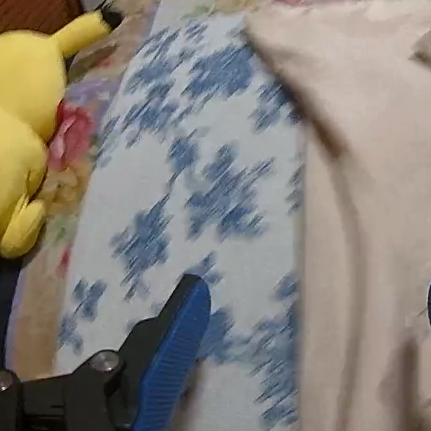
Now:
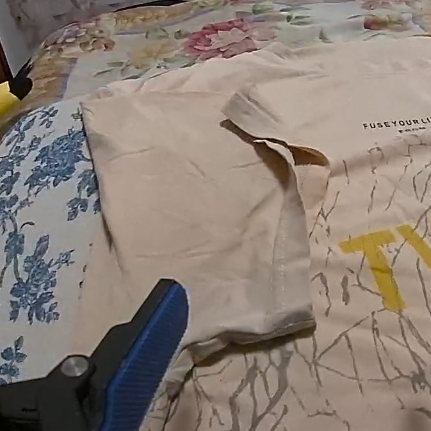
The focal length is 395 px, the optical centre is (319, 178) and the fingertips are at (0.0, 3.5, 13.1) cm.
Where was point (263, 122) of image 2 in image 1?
out of view
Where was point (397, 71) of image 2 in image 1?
out of view
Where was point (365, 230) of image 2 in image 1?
out of view
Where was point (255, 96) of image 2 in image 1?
out of view
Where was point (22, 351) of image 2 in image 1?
[216, 269]
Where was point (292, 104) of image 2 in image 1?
out of view
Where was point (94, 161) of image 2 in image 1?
[282, 73]
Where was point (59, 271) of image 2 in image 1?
[257, 181]
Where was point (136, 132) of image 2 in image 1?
[331, 50]
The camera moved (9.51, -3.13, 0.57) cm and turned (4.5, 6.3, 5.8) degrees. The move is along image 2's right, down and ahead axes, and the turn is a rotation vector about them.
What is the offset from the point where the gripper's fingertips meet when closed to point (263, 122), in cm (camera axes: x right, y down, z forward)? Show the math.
Match in image 1: out of view, so can't triangulate
Depth by eye ~ 25.3 cm
Right of the camera = (x - centre x) * depth / focal length = (263 - 319) * 25.3 / 395 = -3.6 cm
Down from the camera = (y - centre y) * depth / focal length = (122 - 178) * 25.3 / 395 = -3.6 cm
Offset = (right, down, depth) - fingertips = (-3.6, -3.6, 25.3) - (0.0, 3.5, 13.1) = (-3.6, -7.1, 12.2) cm
Is that point where the fingertips would close? no
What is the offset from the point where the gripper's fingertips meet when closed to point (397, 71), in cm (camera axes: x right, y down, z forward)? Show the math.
Match in image 1: out of view, so can't triangulate
Depth by eye ~ 32.1 cm
Right of the camera ~ 6.6 cm
Down from the camera ~ -9.0 cm
Offset = (right, down, depth) - fingertips = (6.6, -9.0, 32.1) - (0.0, 3.5, 13.1) = (6.6, -12.5, 19.0) cm
Is that point where the fingertips would close? no
